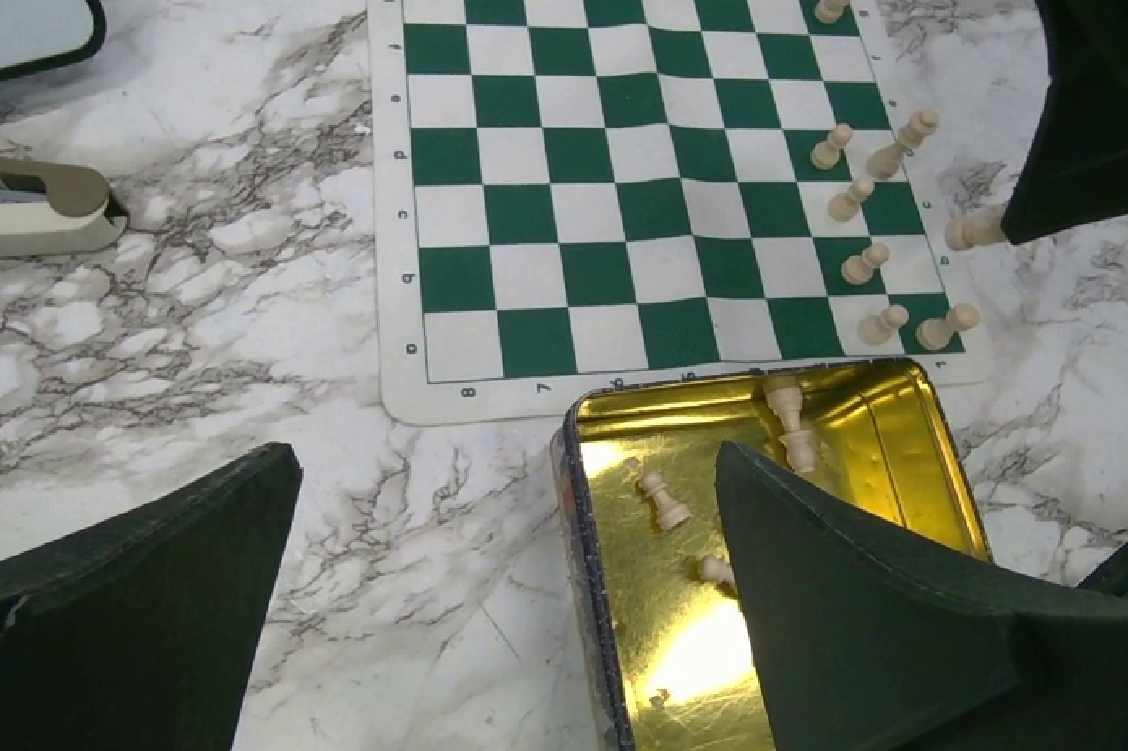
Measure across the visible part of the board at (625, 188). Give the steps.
Real size ≈ 33.1 cm
Edge pixels: (375, 199), (930, 176)
Apparent size = √((930 − 375)² + (199 − 176)²) = 555 px
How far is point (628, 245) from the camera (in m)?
0.380
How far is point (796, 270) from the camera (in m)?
0.390
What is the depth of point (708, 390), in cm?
31.9
